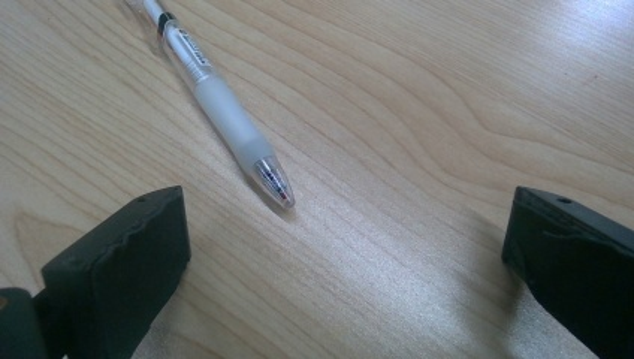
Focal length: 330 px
distance the spot at (459, 295) and the spot at (576, 178)
(in cm) Answer in a sentence. -> distance from the spot at (459, 295) to the spot at (576, 178) is roughly 5.9 centimeters
Depth estimate for the spot at (630, 235), please. (in cm) Answer in a sentence. -> The distance between the lens and the spot at (630, 235) is 6.0 centimeters.
Compute the depth of the spot at (576, 178) in camera coordinates. (in cm) Answer in a sentence. -> From the lens, the spot at (576, 178) is about 10.7 centimeters away.
How far into the scene is the spot at (519, 90), counting from the camera, in cm? Answer in a sentence. -> The z-distance from the camera to the spot at (519, 90) is 12.4 centimeters.
Compared with the spot at (33, 112), is the spot at (459, 295) closer to the camera? -> Yes
Tell me the distance from the viewpoint to the spot at (379, 214). (in cm) Answer in a sentence. -> The distance between the camera and the spot at (379, 214) comes out to 10.2 centimeters.
